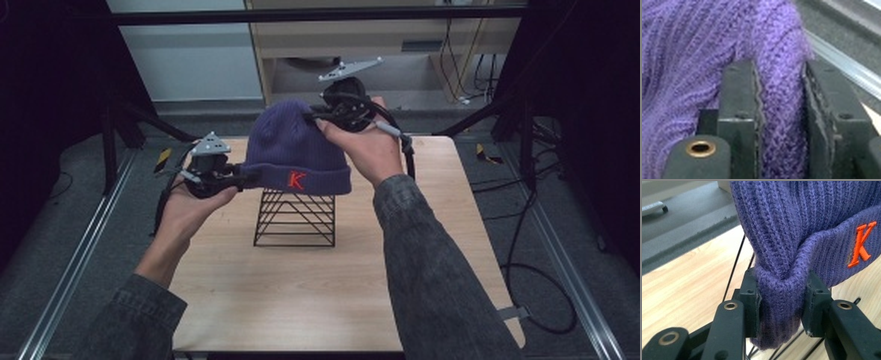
When the spot at 746,132 and the spot at 772,9 are compared by camera distance, the farther is the spot at 772,9.
The camera is separated from the beanie at 685,58 by one hundred thirty-nine millimetres.
The spot at 687,53 has a depth from the camera of one hundred thirty-nine millimetres.
The spot at 825,36 appears at a camera distance of one thousand five hundred one millimetres.
The distance from the beanie at 685,58 to the spot at 687,53 is two millimetres.
